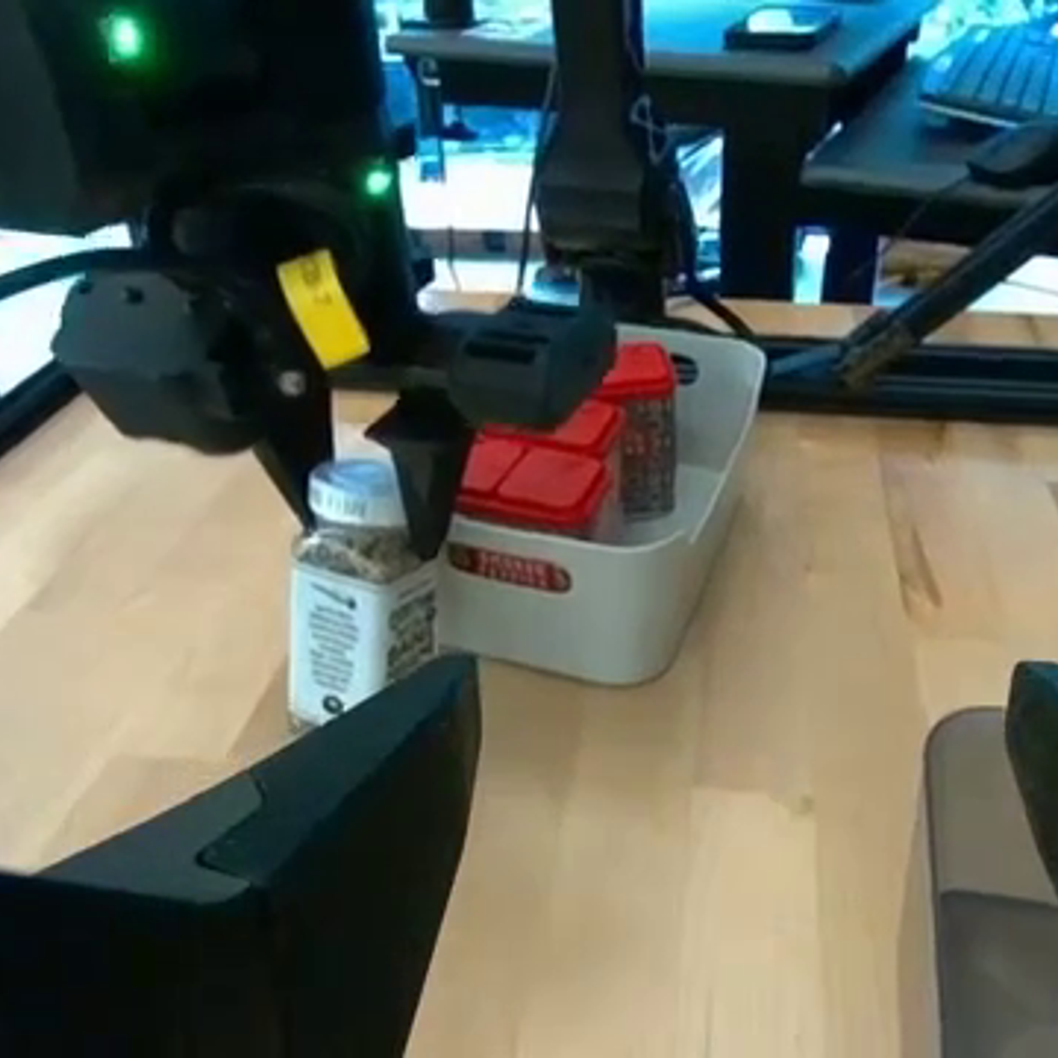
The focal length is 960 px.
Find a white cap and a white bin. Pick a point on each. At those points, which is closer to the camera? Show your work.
White cap: at (354, 498), depth ≈ 32.9 cm
White bin: at (583, 615), depth ≈ 39.0 cm
Comparison: 32.9 < 39.0
Closer to the camera: white cap
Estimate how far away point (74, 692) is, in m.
0.412
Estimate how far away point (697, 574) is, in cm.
42.4
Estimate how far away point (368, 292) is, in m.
0.274
